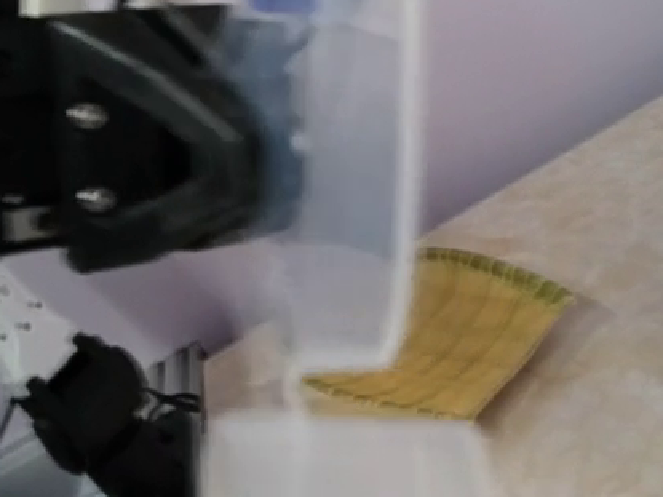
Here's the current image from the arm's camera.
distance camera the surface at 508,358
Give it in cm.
Roughly 54.2 cm.
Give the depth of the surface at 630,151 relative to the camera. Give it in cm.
Roughly 72.7 cm.
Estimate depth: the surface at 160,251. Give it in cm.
Roughly 18.8 cm.
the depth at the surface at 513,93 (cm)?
Roughly 80.3 cm.
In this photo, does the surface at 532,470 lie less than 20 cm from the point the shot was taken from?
No.
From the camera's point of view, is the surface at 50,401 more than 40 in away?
No.
